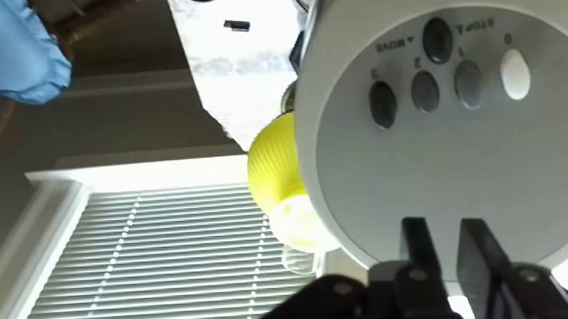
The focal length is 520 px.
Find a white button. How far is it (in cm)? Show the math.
Pixel: (516, 71)
Endpoints: (515, 50), (515, 100)
Size in the image = 100 - 50 = 50 px
Actual size ≈ 1.9 cm
Distance from the camera = focal length · actual size / size in the image = 520 · 1.9 / 50 = 19.8 cm
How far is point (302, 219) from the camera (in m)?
0.658
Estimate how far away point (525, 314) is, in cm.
11.3
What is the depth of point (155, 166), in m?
1.215
